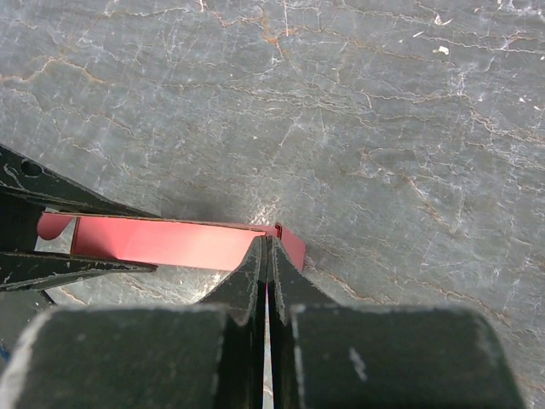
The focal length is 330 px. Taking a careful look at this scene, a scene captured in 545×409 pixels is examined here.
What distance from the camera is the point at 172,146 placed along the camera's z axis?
0.288 meters

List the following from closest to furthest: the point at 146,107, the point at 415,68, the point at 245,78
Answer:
the point at 415,68 → the point at 245,78 → the point at 146,107

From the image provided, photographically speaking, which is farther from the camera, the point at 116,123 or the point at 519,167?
the point at 116,123

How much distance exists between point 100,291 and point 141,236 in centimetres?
13.1

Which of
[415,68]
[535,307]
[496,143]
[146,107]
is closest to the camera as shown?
[535,307]

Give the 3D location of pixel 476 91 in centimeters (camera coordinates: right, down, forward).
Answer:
(14.6, -8.1, 23.4)

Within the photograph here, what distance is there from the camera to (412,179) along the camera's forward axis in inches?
9.26

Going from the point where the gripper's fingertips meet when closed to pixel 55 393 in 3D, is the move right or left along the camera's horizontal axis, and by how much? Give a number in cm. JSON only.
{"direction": "left", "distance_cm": 1.7}

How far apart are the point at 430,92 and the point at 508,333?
17.0 centimetres

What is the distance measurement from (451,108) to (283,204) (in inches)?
5.50

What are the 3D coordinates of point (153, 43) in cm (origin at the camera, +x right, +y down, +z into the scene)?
(-11.1, -15.3, 31.3)

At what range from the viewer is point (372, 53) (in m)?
0.258

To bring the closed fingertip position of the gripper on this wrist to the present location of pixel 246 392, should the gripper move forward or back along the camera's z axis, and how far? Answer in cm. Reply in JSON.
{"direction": "back", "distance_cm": 8.8}

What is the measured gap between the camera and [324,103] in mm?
261

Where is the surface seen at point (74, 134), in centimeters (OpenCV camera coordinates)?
(-18.9, -6.8, 31.7)

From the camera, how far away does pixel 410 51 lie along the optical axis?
0.251 metres

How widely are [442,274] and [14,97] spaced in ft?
1.425

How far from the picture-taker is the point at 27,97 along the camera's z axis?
341 mm

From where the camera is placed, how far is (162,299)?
266 millimetres

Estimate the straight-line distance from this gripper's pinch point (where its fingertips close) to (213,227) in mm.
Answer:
38

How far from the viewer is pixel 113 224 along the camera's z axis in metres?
0.191

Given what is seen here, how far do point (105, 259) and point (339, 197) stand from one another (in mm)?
160

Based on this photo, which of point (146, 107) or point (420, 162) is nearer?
point (420, 162)

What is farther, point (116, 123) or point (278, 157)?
point (116, 123)

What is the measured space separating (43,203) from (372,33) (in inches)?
10.17

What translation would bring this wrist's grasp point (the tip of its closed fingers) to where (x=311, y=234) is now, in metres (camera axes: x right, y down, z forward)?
(0.032, 0.004, 0.097)

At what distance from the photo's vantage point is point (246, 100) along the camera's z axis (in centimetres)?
27.8
